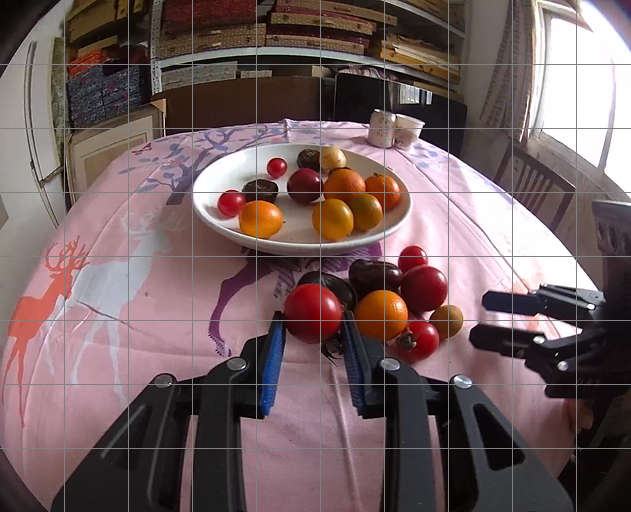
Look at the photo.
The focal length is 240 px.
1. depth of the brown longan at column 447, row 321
0.154 m
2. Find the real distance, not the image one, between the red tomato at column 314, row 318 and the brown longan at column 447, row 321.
0.110 m
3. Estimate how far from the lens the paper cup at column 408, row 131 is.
0.493 m
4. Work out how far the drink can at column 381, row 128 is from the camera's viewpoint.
0.494 m
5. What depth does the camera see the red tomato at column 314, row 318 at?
0.108 m
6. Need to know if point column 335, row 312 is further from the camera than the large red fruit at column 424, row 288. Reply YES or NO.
NO
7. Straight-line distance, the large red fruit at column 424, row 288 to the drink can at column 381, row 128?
0.471 m
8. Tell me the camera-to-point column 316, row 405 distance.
0.127 m
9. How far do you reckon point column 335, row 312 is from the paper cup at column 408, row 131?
0.553 m
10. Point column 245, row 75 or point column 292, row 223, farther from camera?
point column 245, row 75
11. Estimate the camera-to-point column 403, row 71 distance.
1.058 m
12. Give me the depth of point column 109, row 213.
0.246 m
